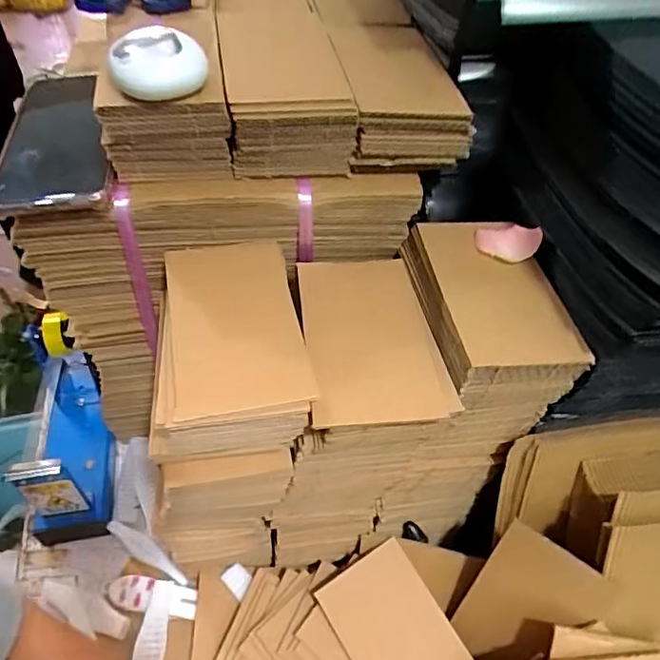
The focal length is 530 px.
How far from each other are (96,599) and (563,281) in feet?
1.47

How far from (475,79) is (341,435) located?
0.984 feet

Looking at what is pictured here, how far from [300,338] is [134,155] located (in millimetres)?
155

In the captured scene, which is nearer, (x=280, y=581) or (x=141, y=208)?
(x=141, y=208)

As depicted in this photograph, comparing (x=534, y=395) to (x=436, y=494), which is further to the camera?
(x=436, y=494)

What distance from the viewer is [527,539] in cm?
36.2

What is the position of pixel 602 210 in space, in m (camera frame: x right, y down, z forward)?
(0.166, -0.073, 0.325)

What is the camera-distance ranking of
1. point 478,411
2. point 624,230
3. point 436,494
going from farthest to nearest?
point 436,494, point 478,411, point 624,230

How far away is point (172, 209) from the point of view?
1.170 ft

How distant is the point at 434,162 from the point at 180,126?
176mm

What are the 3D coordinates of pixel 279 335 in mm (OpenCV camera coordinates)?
(-31, 3, 330)

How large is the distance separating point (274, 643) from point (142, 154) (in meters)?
0.36

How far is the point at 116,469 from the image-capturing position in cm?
54.6

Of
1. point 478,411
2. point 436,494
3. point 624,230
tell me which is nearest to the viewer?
point 624,230

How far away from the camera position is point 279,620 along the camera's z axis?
1.342 ft

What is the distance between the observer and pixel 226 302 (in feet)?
1.12

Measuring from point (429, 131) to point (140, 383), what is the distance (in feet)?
1.08

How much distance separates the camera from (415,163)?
38.0 centimetres

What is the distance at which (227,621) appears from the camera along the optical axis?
0.43m

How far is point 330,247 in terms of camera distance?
408 mm

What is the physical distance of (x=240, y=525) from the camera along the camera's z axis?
403 mm

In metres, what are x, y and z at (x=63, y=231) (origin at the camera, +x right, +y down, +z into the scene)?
(-0.179, -0.066, 0.358)

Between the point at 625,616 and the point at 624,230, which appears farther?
the point at 625,616
